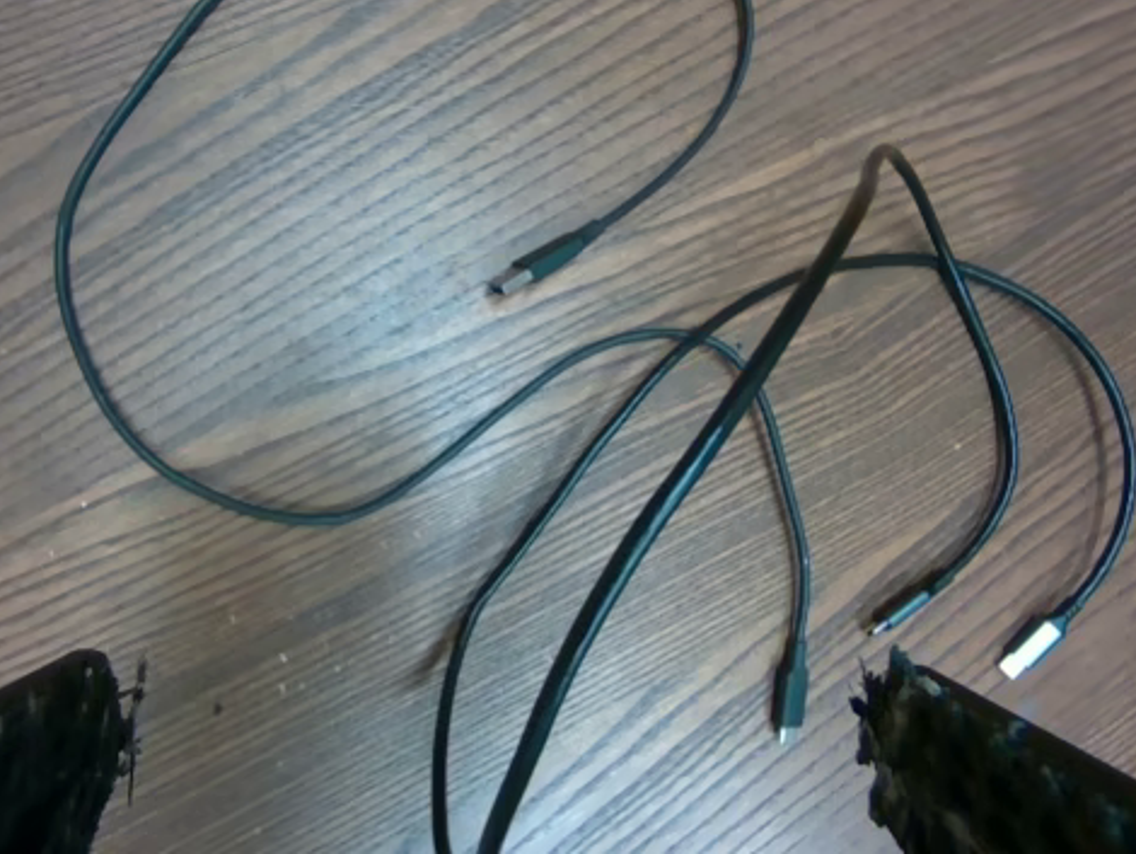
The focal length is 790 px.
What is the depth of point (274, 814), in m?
0.28
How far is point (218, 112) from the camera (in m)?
0.28
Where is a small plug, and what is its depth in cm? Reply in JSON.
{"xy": [791, 676], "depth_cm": 31.1}
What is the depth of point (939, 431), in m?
0.33
